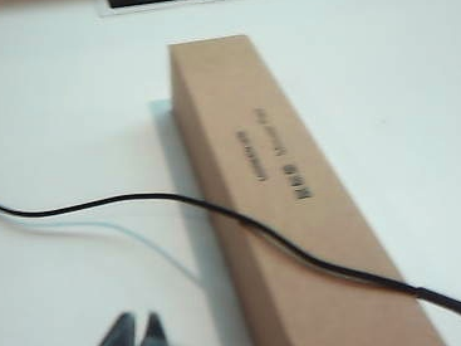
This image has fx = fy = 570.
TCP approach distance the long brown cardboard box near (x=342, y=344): 10 centimeters.
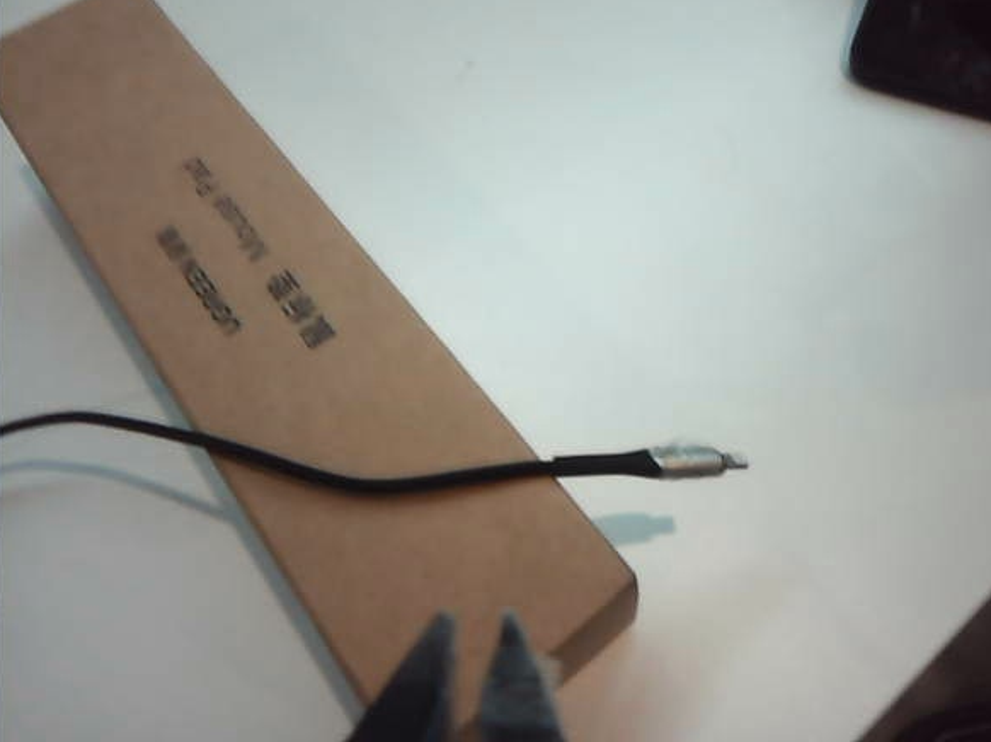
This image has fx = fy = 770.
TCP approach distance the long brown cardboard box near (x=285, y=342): 12 centimeters.
